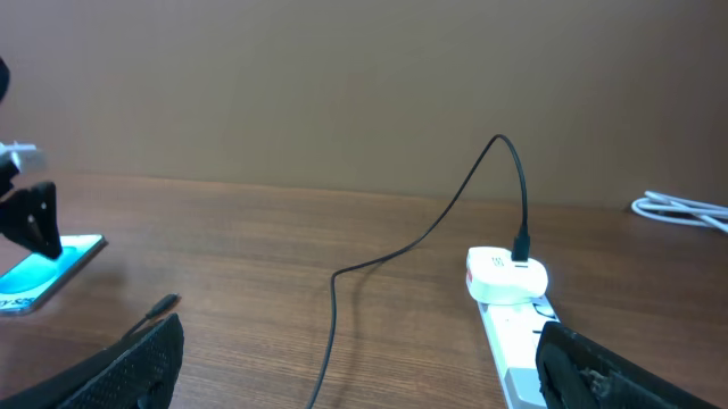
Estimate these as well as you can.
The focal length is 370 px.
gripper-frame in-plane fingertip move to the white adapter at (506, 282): 13.0 centimeters to the right and 13.0 centimeters down
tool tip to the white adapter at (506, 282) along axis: 20.0 centimeters
